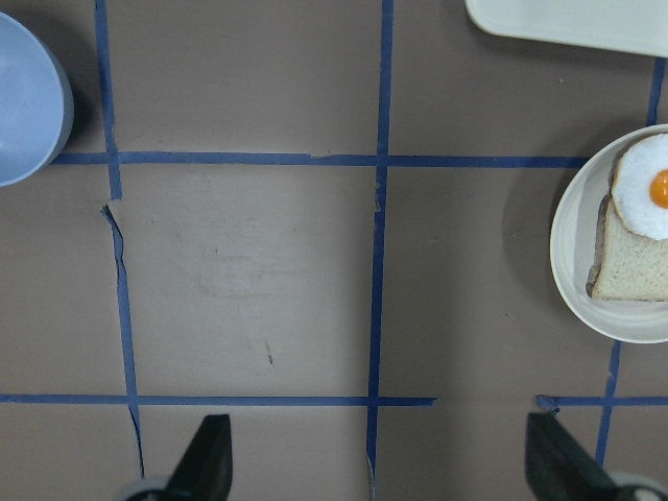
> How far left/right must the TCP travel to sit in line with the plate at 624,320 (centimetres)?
26.0 centimetres to the right
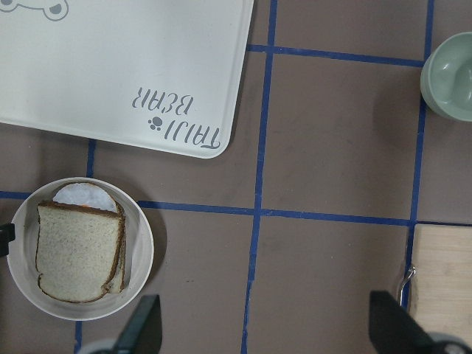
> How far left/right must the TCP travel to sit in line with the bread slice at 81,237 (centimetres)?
22.0 centimetres to the left
